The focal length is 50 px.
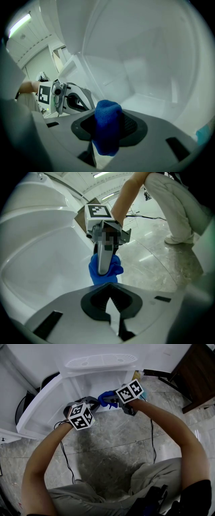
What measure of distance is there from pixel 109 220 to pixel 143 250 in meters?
0.373

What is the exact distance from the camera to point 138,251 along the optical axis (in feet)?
1.235

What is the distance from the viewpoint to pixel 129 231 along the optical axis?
0.162 m

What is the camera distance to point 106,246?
0.349 feet

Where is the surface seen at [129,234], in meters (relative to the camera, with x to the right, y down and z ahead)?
(0.075, -0.082, 0.158)

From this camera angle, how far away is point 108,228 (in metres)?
0.107

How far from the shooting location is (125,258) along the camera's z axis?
0.406m

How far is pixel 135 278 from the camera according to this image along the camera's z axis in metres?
0.251

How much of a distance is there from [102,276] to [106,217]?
14.0 cm

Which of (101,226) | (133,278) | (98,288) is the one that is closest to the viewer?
(98,288)

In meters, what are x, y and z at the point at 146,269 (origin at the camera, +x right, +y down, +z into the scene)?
(0.222, 0.070, 0.244)

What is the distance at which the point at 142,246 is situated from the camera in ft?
1.268

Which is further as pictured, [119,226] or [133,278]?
[133,278]

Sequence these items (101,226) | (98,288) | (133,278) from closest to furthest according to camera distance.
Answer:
(98,288) < (101,226) < (133,278)

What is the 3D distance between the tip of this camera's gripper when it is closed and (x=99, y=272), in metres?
0.033

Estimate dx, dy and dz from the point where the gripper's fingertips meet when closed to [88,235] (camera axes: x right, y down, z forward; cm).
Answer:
(-7.2, -12.5, 4.0)

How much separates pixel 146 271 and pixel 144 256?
0.385ft

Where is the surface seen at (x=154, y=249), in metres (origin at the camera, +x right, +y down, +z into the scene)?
(0.346, -0.064, 0.296)

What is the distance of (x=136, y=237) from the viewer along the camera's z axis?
537 mm

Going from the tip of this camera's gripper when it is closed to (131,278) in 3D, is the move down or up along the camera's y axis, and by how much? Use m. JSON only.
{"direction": "down", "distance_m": 0.064}

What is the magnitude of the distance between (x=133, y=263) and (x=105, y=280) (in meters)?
0.281

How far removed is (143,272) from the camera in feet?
0.807

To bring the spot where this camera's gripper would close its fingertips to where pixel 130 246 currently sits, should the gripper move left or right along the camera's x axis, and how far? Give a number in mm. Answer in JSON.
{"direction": "right", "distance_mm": 216}

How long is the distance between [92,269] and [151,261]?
0.335 m

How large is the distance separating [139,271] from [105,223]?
0.299m

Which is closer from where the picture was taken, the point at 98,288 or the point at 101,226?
the point at 98,288
